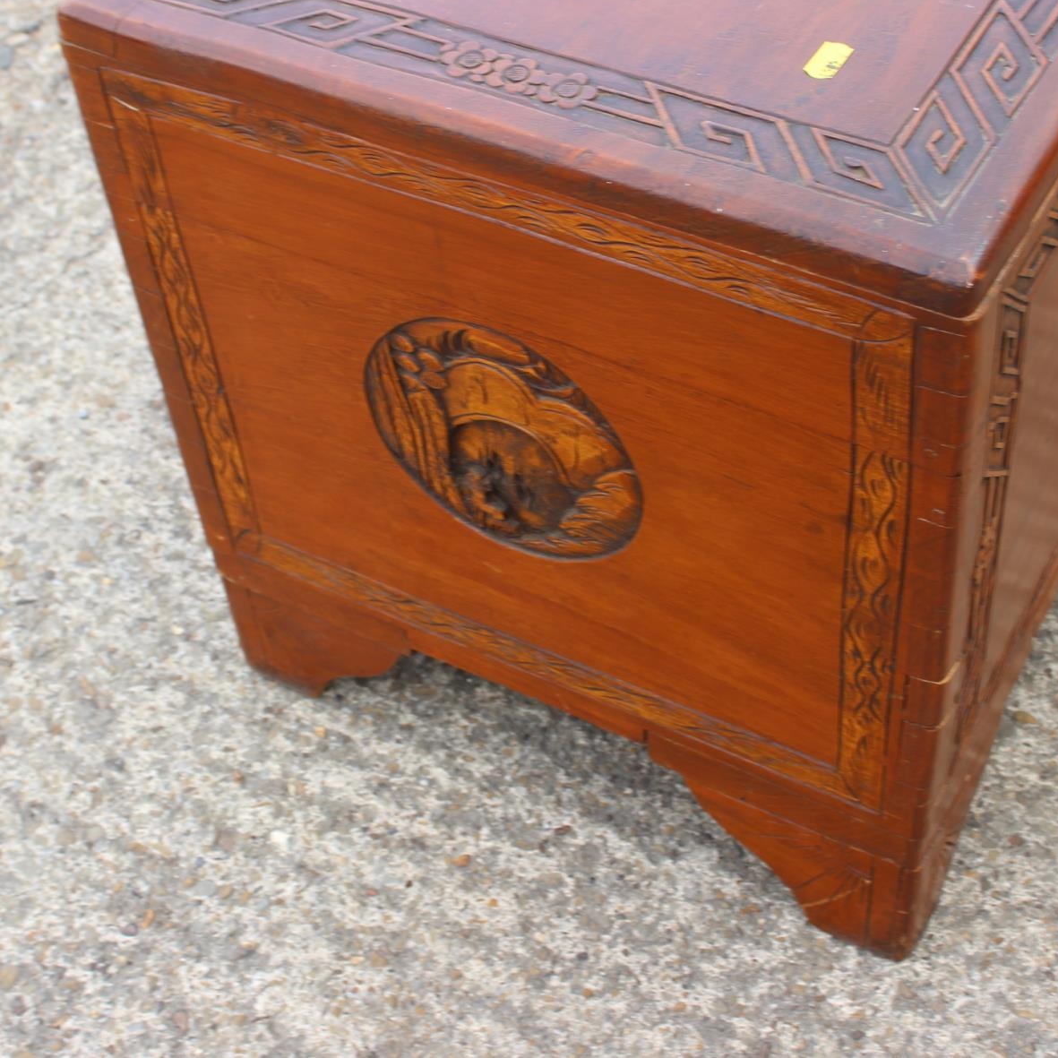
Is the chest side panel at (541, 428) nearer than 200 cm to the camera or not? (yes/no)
Yes.
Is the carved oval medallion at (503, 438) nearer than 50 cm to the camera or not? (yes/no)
No.
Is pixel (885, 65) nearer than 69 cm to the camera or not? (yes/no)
No.
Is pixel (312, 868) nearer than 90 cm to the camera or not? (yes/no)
No.
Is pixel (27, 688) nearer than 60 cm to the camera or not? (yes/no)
No.
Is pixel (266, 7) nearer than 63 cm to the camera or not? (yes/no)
No.
